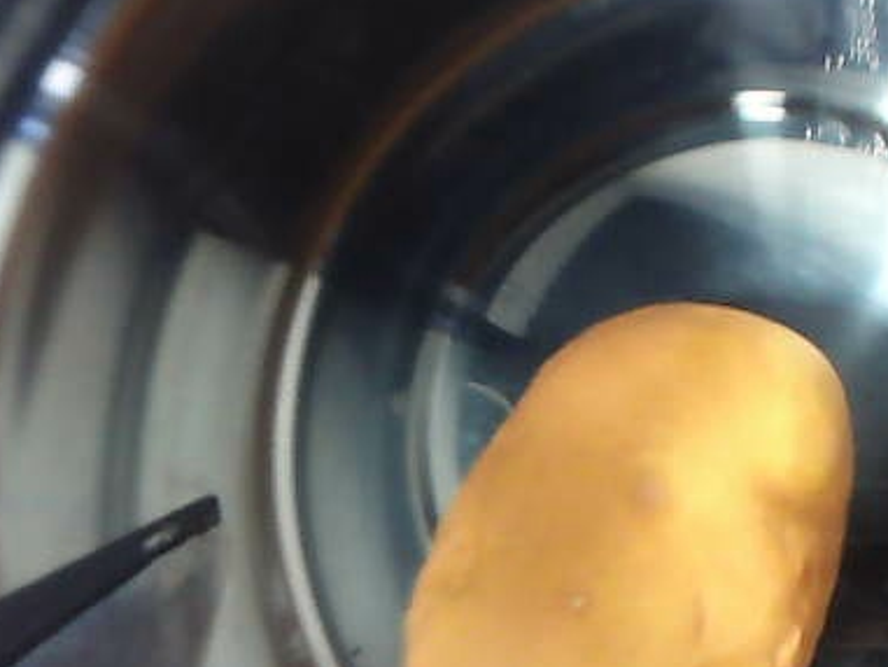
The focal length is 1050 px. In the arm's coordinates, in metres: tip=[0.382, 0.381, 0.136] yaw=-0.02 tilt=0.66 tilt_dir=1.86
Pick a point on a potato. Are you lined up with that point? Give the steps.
Potato: pixel (639, 560)
Going straight down, the gripper lands at: (607, 529)
Offset right in the picture ≈ 0.005 m
Offset up in the picture ≈ -0.004 m
Picture right, in the arm's axes = (cos(yaw), sin(yaw)) = (cos(-0.02), sin(-0.02)) = (1.000, -0.020)
Picture up, in the arm's axes = (-sin(yaw), cos(yaw)) = (0.020, 1.000)
Move = offset right * picture right + offset up * picture up = 0.005 * (1.000, -0.020) + (-0.004) * (0.020, 1.000) = (0.005, -0.004) m
New position = tip + move = (0.382, 0.381) + (0.005, -0.004) = (0.387, 0.377) m
Distance to move = sqrt(0.005^2 + (-0.004)^2) = 0.006 m
Lined up (within 0.02 m)? 0.006 < 0.02, so yes
